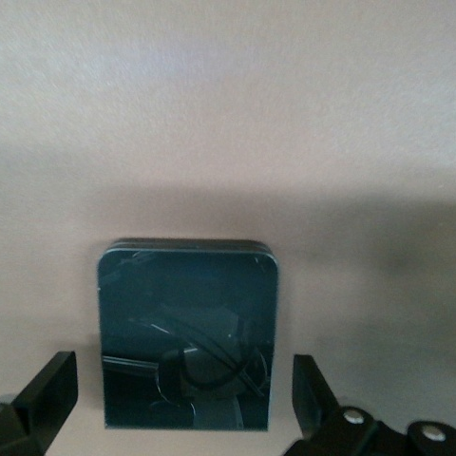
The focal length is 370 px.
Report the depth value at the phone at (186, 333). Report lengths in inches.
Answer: 5.9
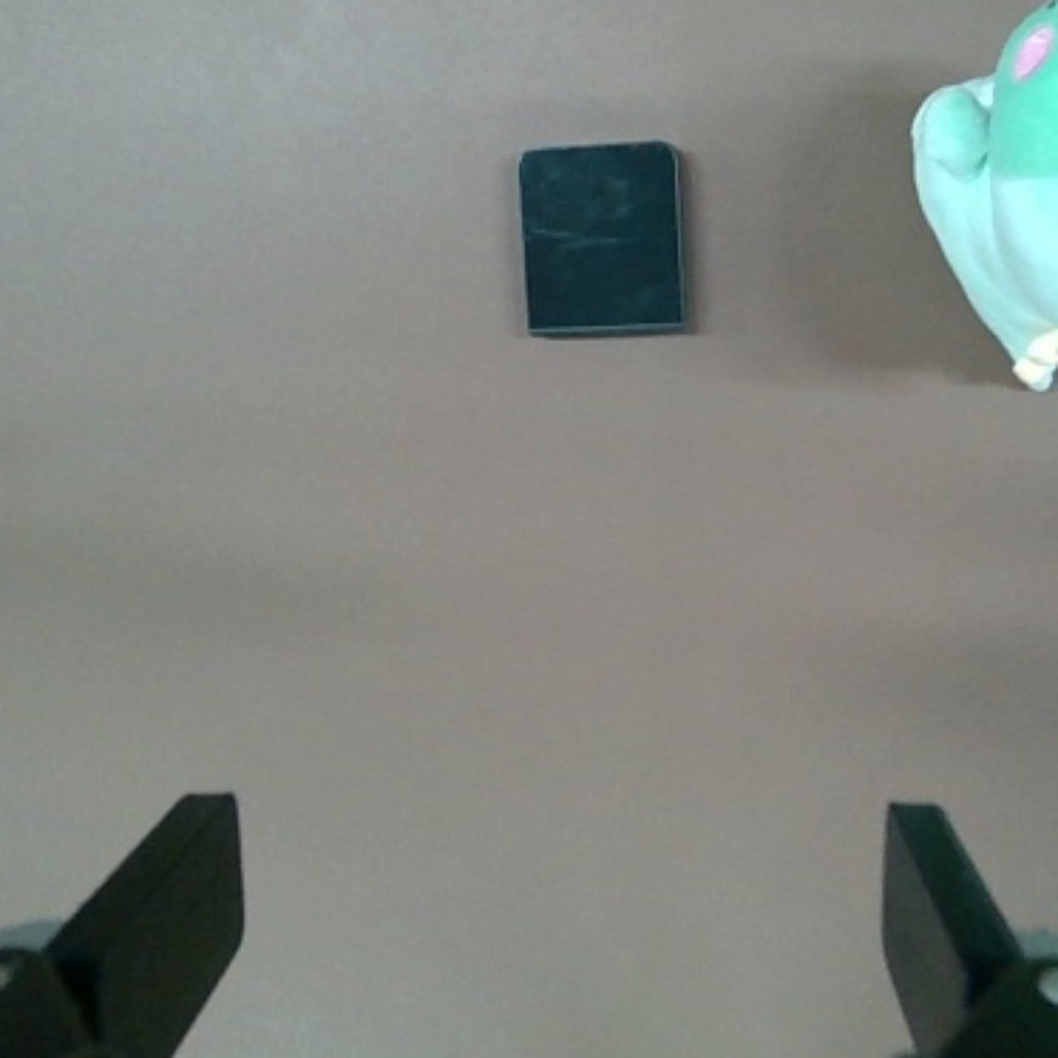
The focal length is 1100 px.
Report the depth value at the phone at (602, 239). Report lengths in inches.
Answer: 19.3
